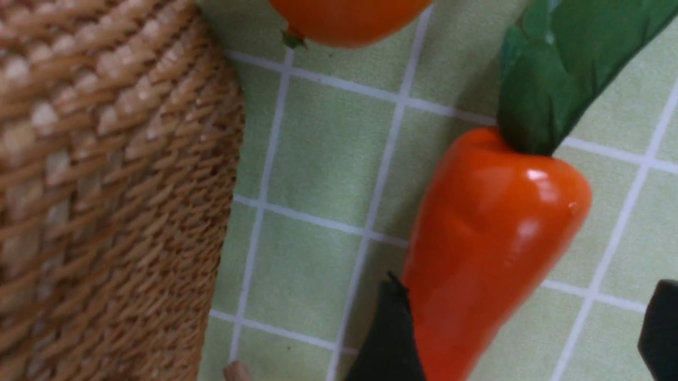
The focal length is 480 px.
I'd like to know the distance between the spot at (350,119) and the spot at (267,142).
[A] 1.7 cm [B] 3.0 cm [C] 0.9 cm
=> [B] 3.0 cm
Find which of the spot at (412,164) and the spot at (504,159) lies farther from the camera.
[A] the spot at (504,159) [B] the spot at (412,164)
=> [B] the spot at (412,164)
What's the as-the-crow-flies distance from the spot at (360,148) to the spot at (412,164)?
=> 1.8 cm
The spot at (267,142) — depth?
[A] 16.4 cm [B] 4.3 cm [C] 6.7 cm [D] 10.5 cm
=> [A] 16.4 cm
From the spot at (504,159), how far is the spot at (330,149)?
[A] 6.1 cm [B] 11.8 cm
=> [A] 6.1 cm
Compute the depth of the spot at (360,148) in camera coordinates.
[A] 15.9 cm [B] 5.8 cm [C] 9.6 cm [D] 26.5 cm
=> [A] 15.9 cm
